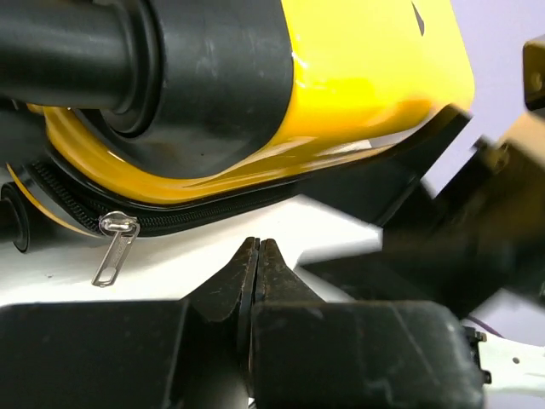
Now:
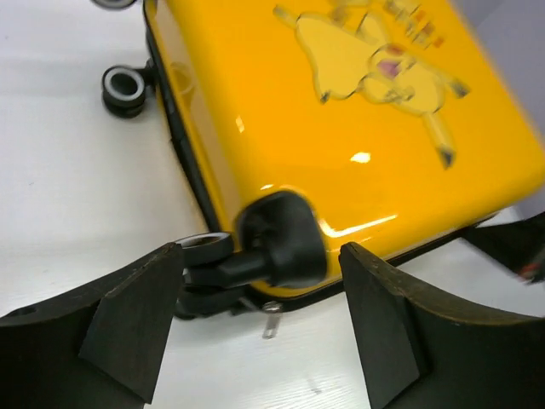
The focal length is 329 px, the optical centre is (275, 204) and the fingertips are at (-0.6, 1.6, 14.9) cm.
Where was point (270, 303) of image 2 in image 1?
[115, 215]
